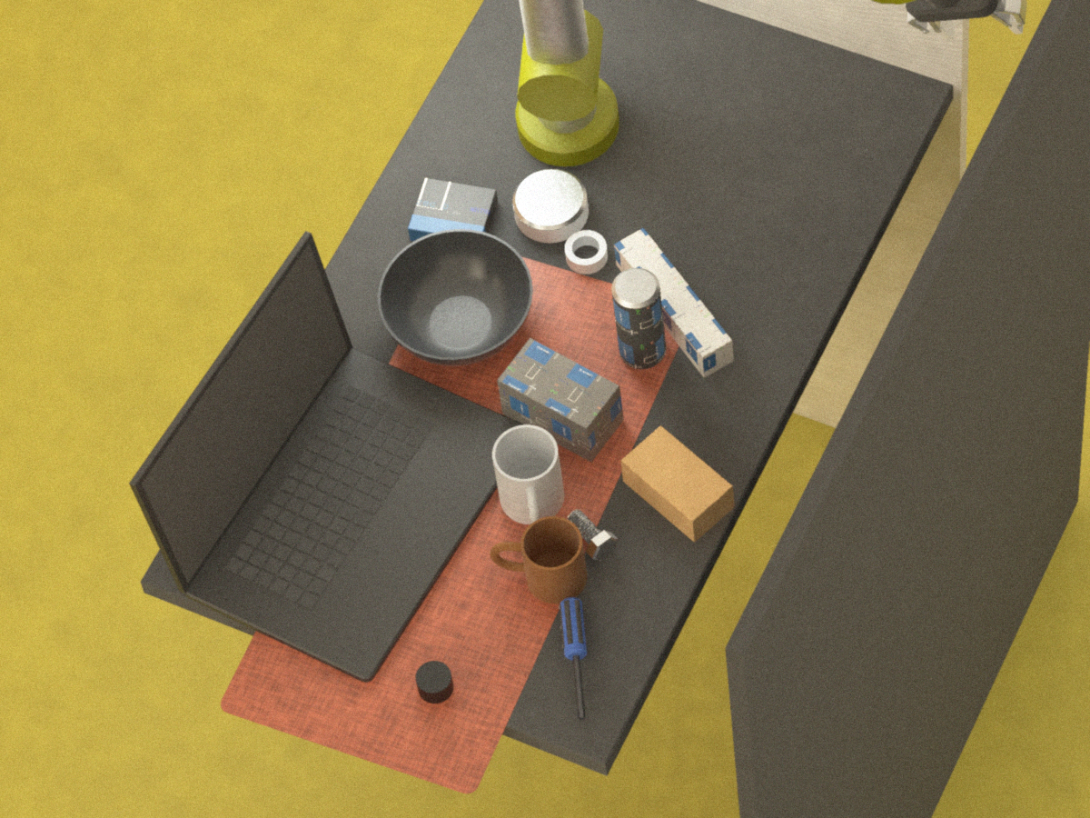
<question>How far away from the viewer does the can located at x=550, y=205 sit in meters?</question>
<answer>4.43 metres</answer>
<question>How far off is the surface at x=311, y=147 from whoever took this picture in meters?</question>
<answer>5.63 metres</answer>
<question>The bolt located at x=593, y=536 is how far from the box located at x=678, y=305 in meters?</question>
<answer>0.30 metres</answer>
